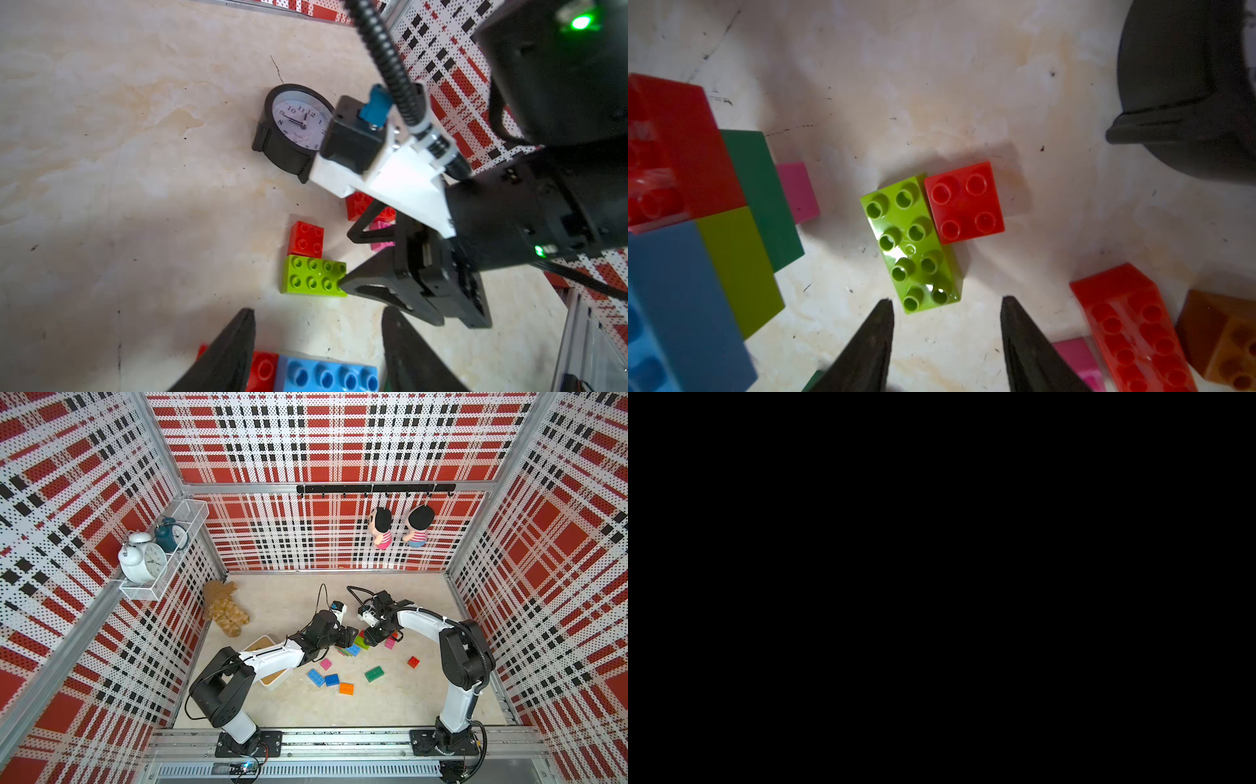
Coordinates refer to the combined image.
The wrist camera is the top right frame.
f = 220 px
So how long's the loose lime brick located at (913, 243), in metres?

0.060 m

What's the depth of the loose lime brick located at (913, 243) in this frame, in metres?

0.109 m

Tell me how wide the loose lime brick located at (913, 243) is. Use metres.

0.031 m

